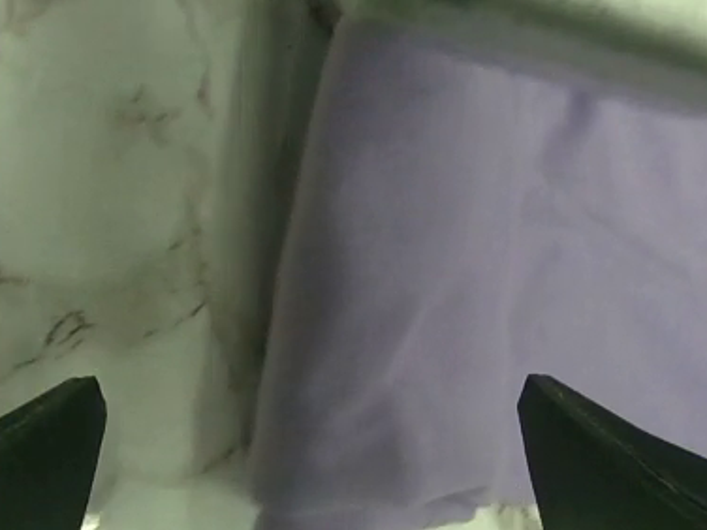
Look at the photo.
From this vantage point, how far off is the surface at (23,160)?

18.4 centimetres

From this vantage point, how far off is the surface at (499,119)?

20.4 centimetres

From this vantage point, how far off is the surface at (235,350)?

21.0 centimetres

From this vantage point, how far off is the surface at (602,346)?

27.9 centimetres

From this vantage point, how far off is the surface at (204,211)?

20.6 centimetres

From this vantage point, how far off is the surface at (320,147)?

18.1 centimetres

